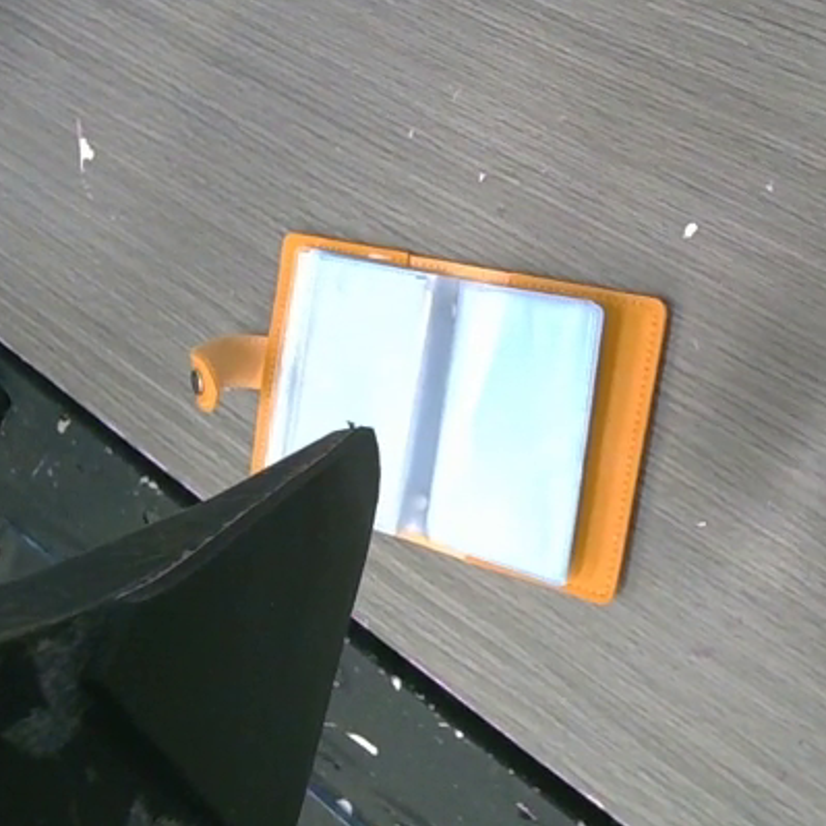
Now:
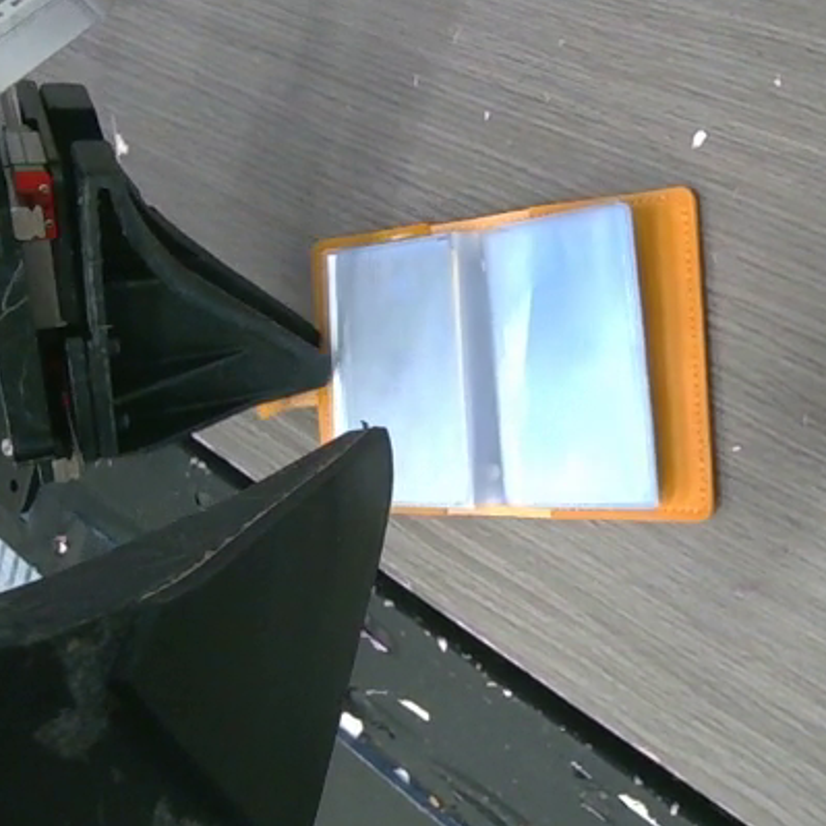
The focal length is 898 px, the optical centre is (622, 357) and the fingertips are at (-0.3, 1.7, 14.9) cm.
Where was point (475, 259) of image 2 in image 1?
[447, 304]
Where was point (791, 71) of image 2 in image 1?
[783, 179]
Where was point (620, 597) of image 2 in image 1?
[578, 652]
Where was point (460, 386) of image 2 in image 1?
[408, 416]
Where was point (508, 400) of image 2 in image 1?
[449, 443]
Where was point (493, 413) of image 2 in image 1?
[433, 448]
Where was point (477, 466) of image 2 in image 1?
[407, 495]
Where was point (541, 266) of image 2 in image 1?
[509, 334]
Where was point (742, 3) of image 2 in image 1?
[742, 108]
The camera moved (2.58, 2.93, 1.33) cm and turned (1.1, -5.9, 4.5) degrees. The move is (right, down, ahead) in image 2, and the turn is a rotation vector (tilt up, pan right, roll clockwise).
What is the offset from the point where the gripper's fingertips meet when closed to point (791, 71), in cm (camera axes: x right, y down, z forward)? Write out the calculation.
Match in image 1: (783, 179)
Lens distortion: small
Without the rotation = (783, 179) rotated by (-1.1, 5.9, -4.5) degrees = (865, 177)
Shift in y = 177 - 71 = 106 px
Pixels from centre = 177 - 357 = -180 px
Depth = (focal length × move down - pixels from centre × move ahead) / shift = (898 × 2.93 - (-180) × 1.33) / 106 = (2631.14 - (-239.4)) / 106 = 2870.54 / 106 = 27.1 cm
Right of the camera = (x - centre x) × depth / focal length = (791 - 622) × 27.1 / 898 = 5.1 cm
Down from the camera = (y - centre y) × depth / focal length = (71 - 357) × 27.1 / 898 = -8.6 cm
Offset = (right, down, depth) - fingertips = (5.1, -8.6, 27.1) - (-0.3, 1.7, 14.9) = (5.4, -10.3, 12.2) cm
Between the fingers? no
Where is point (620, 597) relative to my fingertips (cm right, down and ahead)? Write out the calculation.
Match in image 1: (578, 652)
Lens distortion: small
Without the rotation = (578, 652) rotated by (-1.1, 5.9, -4.5) degrees = (695, 671)
Shift in x = 695 - 620 = 75 px
Pixels from centre = 695 - 622 = 73 px
Depth = (focal length × move right - pixels from centre × move ahead) / shift = (898 × 2.58 - 73 × 1.33) / 75 = (2316.84 - 97.09) / 75 = 2219.75 / 75 = 29.6 cm
Right of the camera = (x - centre x) × depth / focal length = (620 - 622) × 29.6 / 898 = -0.1 cm
Down from the camera = (y - centre y) × depth / focal length = (597 - 357) × 29.6 / 898 = 7.9 cm
Offset = (right, down, depth) - fingertips = (-0.1, 7.9, 29.6) - (-0.3, 1.7, 14.9) = (0.2, 6.2, 14.7) cm
Between the fingers? no
